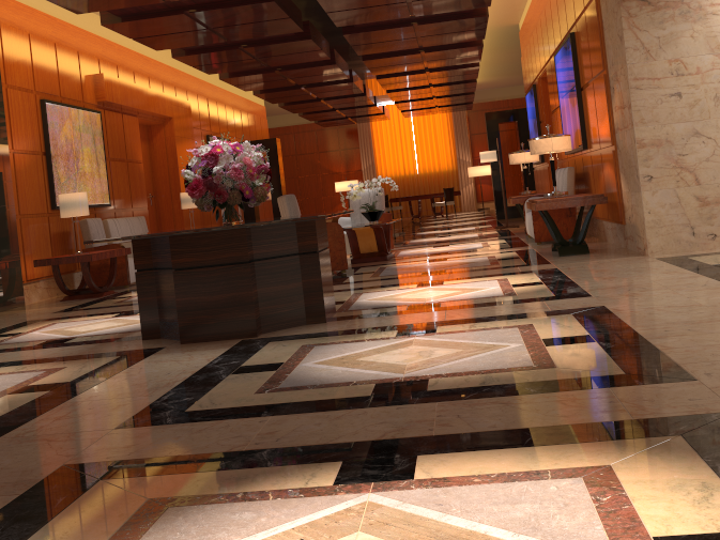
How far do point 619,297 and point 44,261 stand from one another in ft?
23.4

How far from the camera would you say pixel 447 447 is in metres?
3.09

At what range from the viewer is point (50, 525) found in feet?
8.93

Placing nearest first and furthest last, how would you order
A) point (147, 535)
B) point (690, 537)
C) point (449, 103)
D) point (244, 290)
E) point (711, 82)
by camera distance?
point (690, 537), point (147, 535), point (244, 290), point (711, 82), point (449, 103)

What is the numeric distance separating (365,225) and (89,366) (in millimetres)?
6518

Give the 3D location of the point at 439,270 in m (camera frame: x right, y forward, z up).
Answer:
(0.82, 9.90, 0.00)

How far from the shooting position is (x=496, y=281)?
8.07 meters

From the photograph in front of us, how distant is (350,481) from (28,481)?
115 centimetres

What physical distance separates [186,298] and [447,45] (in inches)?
451

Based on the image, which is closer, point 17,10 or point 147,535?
point 147,535

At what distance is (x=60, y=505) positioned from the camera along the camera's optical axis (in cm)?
291

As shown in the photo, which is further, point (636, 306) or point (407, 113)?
point (407, 113)

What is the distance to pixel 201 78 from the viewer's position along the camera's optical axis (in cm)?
2061

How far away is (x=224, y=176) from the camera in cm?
670

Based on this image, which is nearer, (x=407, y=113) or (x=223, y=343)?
(x=223, y=343)

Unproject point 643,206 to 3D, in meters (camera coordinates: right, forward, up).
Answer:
(2.63, 8.84, 0.59)

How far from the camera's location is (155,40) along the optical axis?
12.6m

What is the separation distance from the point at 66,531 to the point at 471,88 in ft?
71.3

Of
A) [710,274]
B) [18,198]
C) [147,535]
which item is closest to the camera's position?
[147,535]

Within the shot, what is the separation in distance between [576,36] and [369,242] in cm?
363

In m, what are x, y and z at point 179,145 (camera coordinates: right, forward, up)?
(-3.43, 17.79, 2.35)

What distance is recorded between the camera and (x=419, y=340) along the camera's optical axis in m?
5.33

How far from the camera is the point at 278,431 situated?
3552 mm
